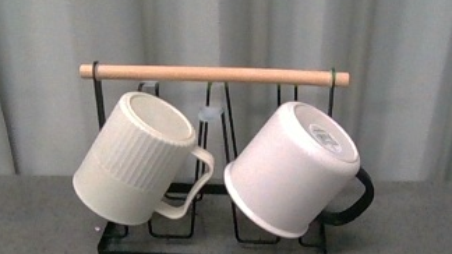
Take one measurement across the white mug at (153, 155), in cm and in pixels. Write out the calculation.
Real span ≈ 11.7 cm
Edge pixels: (114, 221), (181, 111)
Apparent span = √((181 - 114)² + (221 - 111)²) = 129 px
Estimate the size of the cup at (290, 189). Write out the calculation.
Real span ≈ 11.1 cm
Edge pixels: (256, 224), (346, 134)
Apparent span = √((346 - 256)² + (224 - 134)²) = 127 px
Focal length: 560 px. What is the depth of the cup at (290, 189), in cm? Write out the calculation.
Depth = focal length × real span / apparent span = 560 × 11.1 / 127 = 48.9 cm
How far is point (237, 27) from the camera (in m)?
0.62
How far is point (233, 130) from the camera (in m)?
0.57
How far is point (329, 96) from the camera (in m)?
0.51
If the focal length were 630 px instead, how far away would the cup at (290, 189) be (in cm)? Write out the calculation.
Depth = focal length × real span / apparent span = 630 × 11.1 / 127 = 55.1 cm
